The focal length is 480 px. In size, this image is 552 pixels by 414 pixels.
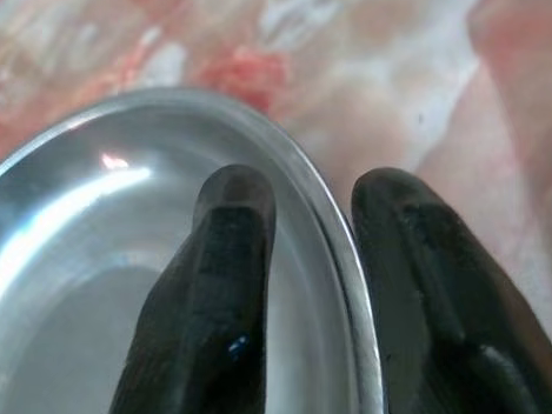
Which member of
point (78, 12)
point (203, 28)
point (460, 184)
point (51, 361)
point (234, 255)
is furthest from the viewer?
point (78, 12)

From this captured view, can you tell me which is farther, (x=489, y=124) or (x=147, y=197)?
(x=147, y=197)

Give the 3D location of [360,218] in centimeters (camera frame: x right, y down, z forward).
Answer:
(1.8, 0.2, 10.1)

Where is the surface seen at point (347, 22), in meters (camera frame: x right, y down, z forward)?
(0.029, -0.074, 0.190)

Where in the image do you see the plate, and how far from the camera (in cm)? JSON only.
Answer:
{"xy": [22, 315], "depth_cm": 19.0}

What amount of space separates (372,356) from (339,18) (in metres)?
0.148

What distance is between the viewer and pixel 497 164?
0.135 meters

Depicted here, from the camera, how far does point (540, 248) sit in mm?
121

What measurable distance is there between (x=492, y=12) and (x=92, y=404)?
0.188 meters

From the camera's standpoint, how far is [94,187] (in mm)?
191

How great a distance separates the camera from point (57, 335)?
0.181m

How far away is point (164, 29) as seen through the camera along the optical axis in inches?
10.19

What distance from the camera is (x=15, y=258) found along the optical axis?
0.196 metres

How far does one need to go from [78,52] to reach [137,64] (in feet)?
0.234

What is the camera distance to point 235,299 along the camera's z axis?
63 mm

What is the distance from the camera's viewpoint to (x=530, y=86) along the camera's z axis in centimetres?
14.0

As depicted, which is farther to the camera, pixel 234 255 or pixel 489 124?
pixel 489 124

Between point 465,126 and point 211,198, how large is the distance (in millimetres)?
91
